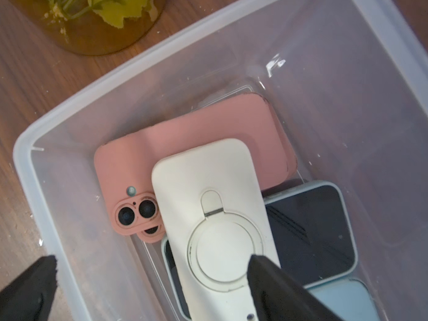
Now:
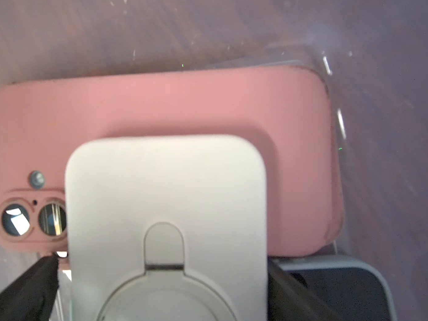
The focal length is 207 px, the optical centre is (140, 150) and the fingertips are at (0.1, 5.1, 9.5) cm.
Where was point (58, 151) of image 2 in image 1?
[139, 172]
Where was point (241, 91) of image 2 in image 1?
[224, 114]
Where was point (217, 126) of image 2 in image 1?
[219, 135]
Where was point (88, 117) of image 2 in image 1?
[150, 150]
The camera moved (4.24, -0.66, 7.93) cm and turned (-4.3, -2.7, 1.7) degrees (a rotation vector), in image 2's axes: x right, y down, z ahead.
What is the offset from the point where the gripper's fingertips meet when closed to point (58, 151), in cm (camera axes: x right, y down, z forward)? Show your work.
Same point in image 1: (139, 172)
Lens distortion: small
With the camera's turn undone = (139, 172) rotated by (4.3, 2.7, -1.7) degrees = (149, 156)
Parallax in x = 149 - 58 = 91 px
Pixels from centre = 149 - 140 = 9 px
Depth = (focal length * move right - pixels from centre * move ahead) / parallax = (207 * 4.24 - 9 * 7.93) / 91 = (877.68 - 71.37) / 91 = 806.31 / 91 = 8.9 cm
Right of the camera = (x - centre x) * depth / focal length = (58 - 140) * 8.9 / 207 = -3.5 cm
Down from the camera = (y - centre y) * depth / focal length = (151 - 150) * 8.9 / 207 = 0.0 cm
Offset = (right, down, depth) - fingertips = (-3.5, 0.0, 8.9) - (0.1, 5.1, 9.5) = (-3.6, -5.1, -0.6) cm
Between the fingers? no
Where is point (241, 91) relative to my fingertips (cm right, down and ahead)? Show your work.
Same point in image 1: (224, 114)
Lens distortion: small, but non-square pixels can throw off triangulation
Depth by eye ≈ 8.8 cm
Right of the camera = (x - centre x) * depth / focal length = (241 - 140) * 8.8 / 207 = 4.3 cm
Down from the camera = (y - centre y) * depth / focal length = (91 - 150) * 8.8 / 207 = -2.5 cm
Offset = (right, down, depth) - fingertips = (4.3, -2.5, 8.8) - (0.1, 5.1, 9.5) = (4.2, -7.6, -0.7) cm
Between the fingers? no
